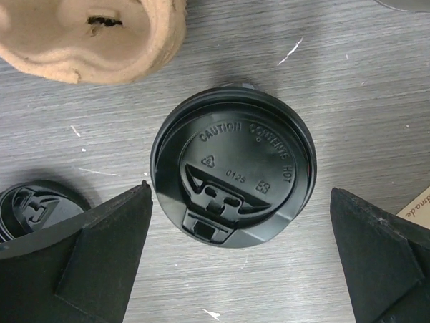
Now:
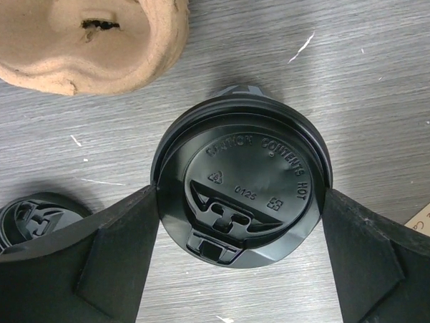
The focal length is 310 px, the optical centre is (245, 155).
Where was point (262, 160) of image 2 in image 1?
[250, 145]
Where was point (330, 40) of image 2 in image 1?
[317, 45]
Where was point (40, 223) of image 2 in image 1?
[36, 209]
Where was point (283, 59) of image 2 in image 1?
[273, 61]
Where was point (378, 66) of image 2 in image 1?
[361, 72]
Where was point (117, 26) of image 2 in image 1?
[120, 23]
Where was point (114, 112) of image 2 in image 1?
[113, 105]
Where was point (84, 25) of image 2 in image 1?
[90, 21]
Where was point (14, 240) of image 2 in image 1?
[10, 226]
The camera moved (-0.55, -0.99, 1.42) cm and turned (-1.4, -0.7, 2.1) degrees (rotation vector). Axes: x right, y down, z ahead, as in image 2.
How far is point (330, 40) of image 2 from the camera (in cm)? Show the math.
In image 1: (317, 45)
Lens distortion: small
With the camera's turn undone = (317, 45) rotated by (1.4, 0.7, -2.1) degrees = (317, 33)
Disparity in x = 317 - 330 = -13 px
Pixels from centre = 317 - 245 = 72 px
Depth = (focal length * move right - pixels from centre * move ahead) / disparity = (310 * (-0.55) - 72 * 1.42) / (-13) = (-170.5 - 102.24) / (-13) = -272.74 / (-13) = 21.0 cm
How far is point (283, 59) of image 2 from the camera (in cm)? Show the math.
In image 1: (273, 61)
Lens distortion: small
With the camera's turn undone = (273, 61) rotated by (1.4, 0.7, -2.1) degrees = (273, 52)
Disparity in x = 273 - 283 = -10 px
Pixels from centre = 273 - 245 = 28 px
Depth = (focal length * move right - pixels from centre * move ahead) / disparity = (310 * (-0.55) - 28 * 1.42) / (-10) = (-170.5 - 39.76) / (-10) = -210.26 / (-10) = 21.0 cm
